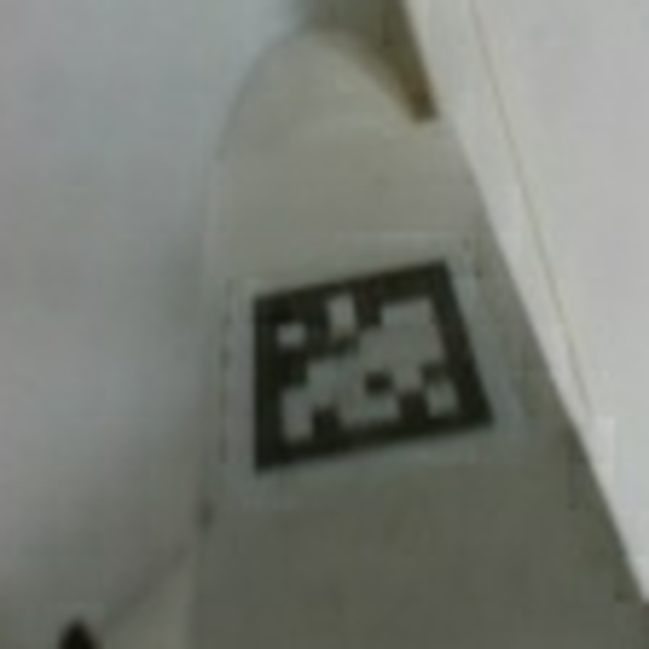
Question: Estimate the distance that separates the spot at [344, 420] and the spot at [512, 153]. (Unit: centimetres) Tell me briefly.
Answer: 4.8 cm

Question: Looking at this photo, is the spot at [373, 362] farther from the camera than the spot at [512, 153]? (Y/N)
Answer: N

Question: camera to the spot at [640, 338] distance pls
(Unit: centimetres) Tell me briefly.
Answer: 12.8 cm, roughly.

